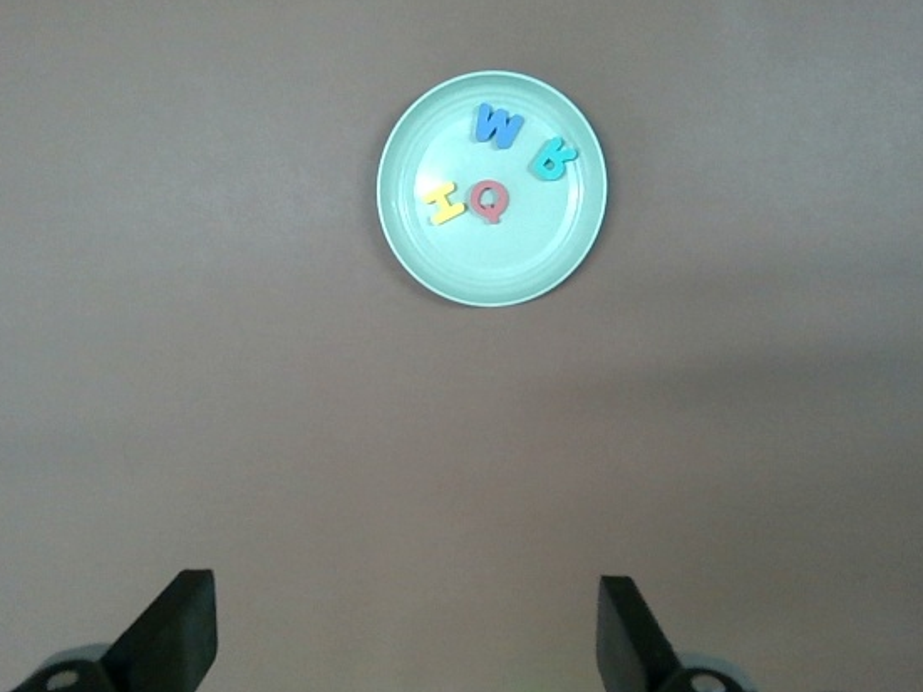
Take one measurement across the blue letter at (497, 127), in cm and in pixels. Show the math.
Actual span: about 3.5 cm
Opposite edges: (478, 121), (516, 134)
Span in the image = sqrt((516 - 478)^2 + (134 - 121)^2) = 40 px
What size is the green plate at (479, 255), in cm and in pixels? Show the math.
Actual span: about 19.9 cm
Opposite edges: (491, 72), (491, 305)
Span in the image = 305 - 72 = 233 px
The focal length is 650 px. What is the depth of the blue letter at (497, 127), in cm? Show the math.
Distance from the camera = focal length * actual span / span in the image = 650 * 3.5 / 40 = 56.9 cm
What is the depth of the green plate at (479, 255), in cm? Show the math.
Distance from the camera = focal length * actual span / span in the image = 650 * 19.9 / 233 = 55.5 cm
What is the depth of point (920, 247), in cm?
58.3
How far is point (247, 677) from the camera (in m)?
0.702
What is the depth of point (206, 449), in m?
0.650
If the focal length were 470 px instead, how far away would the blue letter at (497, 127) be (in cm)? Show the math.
Distance from the camera = focal length * actual span / span in the image = 470 * 3.5 / 40 = 41.1 cm
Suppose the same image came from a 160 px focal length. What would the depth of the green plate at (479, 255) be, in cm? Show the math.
Distance from the camera = focal length * actual span / span in the image = 160 * 19.9 / 233 = 13.7 cm
